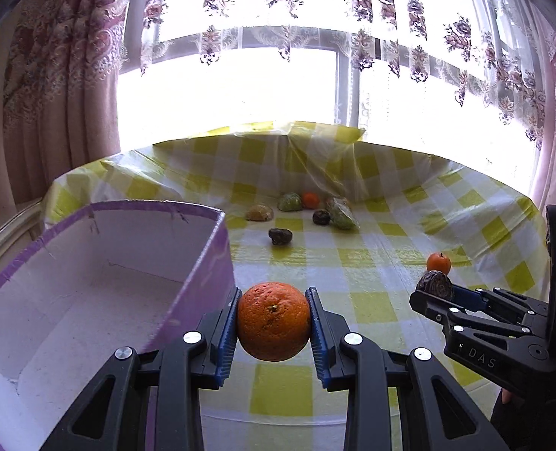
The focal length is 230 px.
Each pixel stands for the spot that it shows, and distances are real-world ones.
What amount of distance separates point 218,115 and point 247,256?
404mm

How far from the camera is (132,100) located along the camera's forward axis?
0.50 meters

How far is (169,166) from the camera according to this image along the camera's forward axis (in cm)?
49.6

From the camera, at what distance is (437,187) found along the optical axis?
0.50 metres

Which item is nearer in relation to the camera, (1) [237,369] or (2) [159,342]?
(2) [159,342]

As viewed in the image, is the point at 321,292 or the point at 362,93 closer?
the point at 321,292

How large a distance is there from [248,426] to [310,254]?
0.28 metres

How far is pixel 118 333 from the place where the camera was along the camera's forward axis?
0.21 meters

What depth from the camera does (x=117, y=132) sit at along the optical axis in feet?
1.41

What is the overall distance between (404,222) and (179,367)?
552mm

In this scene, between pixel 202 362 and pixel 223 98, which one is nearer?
pixel 202 362

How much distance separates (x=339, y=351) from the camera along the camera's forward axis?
0.237 ft

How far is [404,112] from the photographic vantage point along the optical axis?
1.774 ft

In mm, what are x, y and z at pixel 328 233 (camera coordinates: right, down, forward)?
(99, 16, 446)

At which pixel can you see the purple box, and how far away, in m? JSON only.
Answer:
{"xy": [205, 258], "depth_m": 0.175}

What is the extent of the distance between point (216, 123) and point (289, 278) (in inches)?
17.92

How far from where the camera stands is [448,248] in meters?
0.39

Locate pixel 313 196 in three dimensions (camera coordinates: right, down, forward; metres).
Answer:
(0.082, -0.069, 0.539)

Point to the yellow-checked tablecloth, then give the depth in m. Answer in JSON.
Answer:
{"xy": [367, 308], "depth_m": 0.271}
